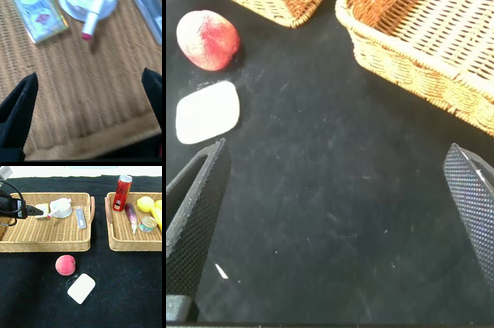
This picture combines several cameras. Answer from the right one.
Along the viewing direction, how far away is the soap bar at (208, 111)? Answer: About 0.369 m
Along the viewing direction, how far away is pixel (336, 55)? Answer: About 0.334 m
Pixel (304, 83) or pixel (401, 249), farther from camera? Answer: Pixel (304, 83)
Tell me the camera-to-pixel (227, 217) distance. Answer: About 0.324 m
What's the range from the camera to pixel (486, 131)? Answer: About 0.256 m
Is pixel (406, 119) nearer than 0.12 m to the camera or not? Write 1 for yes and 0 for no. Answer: 0
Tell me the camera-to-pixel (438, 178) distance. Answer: About 0.262 m
